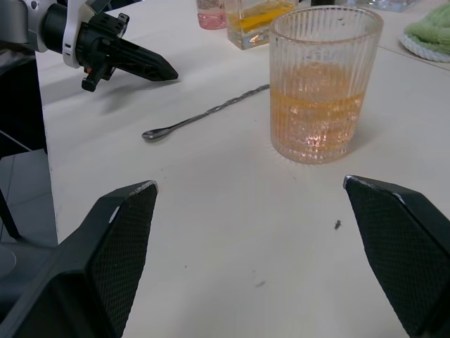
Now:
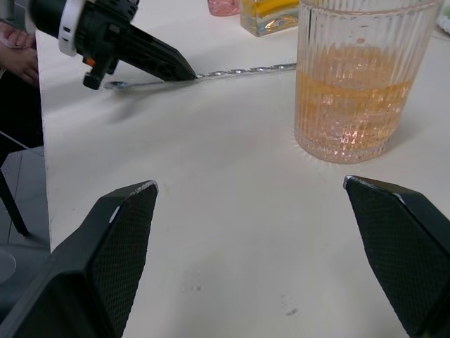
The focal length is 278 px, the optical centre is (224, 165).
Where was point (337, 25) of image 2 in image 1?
[297, 51]
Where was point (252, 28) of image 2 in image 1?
[237, 42]
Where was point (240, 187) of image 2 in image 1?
[221, 184]
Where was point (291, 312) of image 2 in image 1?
[259, 282]
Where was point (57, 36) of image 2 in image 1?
[61, 52]
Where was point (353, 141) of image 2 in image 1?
[317, 145]
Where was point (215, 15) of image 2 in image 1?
[204, 28]
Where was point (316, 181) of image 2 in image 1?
[286, 178]
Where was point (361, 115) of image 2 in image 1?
[321, 122]
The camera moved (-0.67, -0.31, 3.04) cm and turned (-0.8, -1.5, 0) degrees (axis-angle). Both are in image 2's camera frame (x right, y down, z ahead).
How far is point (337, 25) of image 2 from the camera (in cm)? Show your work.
Same point in image 1: (297, 51)
Lens distortion: small
Without the rotation = (297, 51) rotated by (0.8, 1.5, 0) degrees = (305, 46)
Disparity in x = 305 - 337 = -32 px
Pixels from centre = 305 - 224 = 81 px
Depth = (focal length × move right - pixels from centre × move ahead) / disparity = (278 × (-0.67) - 81 × 3.04) / (-32) = (-186.26 - 246.24) / (-32) = -432.5 / (-32) = 13.5 cm
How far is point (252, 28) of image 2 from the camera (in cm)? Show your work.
Same point in image 1: (237, 42)
Lens distortion: small
Without the rotation = (237, 42) rotated by (0.8, 1.5, 0) degrees = (244, 37)
Disparity in y = 37 - 28 = 9 px, too small to triangulate
Estimated depth ≈ 35.2 cm
